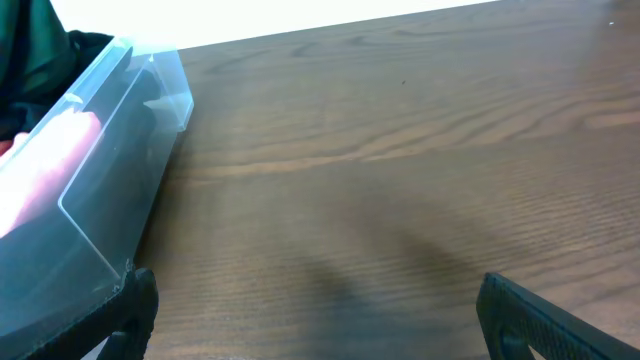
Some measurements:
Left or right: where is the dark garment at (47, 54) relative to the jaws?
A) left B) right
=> A
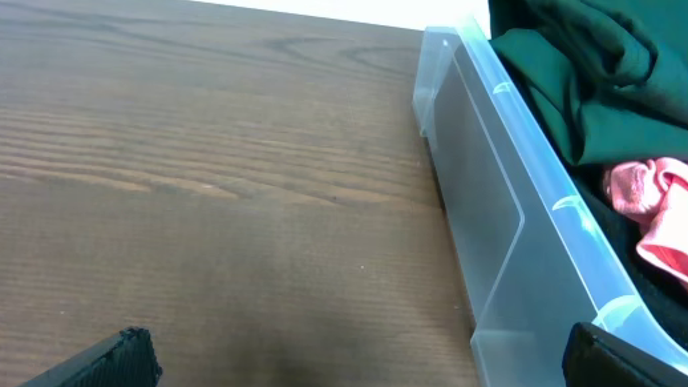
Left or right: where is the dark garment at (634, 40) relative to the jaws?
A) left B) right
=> B
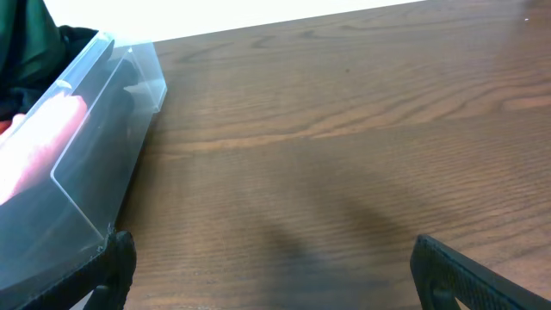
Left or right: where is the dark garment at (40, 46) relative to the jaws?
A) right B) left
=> B
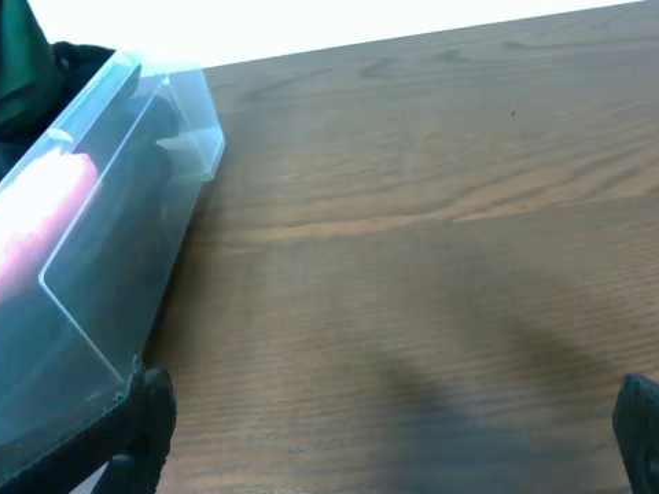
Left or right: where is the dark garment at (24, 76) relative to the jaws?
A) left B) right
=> A
